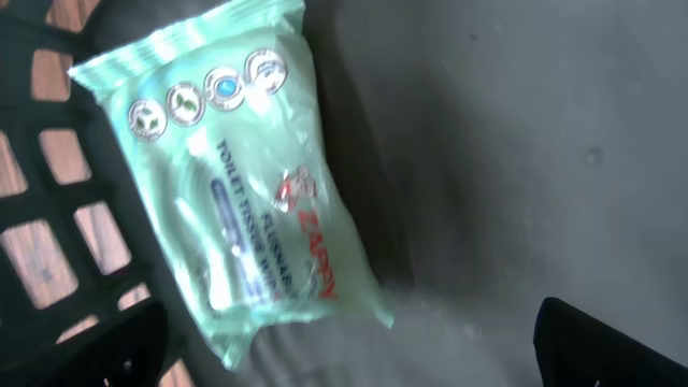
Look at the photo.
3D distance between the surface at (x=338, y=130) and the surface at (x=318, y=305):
6.5 centimetres
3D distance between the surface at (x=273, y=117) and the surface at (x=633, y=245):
14.3 centimetres
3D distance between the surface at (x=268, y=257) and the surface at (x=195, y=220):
2.9 centimetres
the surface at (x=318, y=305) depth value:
12.1 centimetres
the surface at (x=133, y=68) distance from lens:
11.8 centimetres
